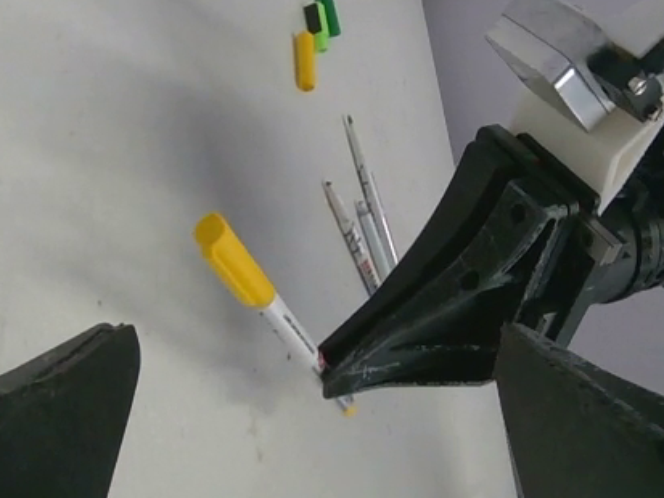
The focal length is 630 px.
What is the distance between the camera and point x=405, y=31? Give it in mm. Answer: 738
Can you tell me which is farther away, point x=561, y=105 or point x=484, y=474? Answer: point x=484, y=474
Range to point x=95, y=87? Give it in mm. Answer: 249
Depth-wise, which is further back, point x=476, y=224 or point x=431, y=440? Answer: point x=431, y=440
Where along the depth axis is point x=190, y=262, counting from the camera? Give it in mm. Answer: 281
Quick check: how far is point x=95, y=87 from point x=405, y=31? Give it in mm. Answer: 554
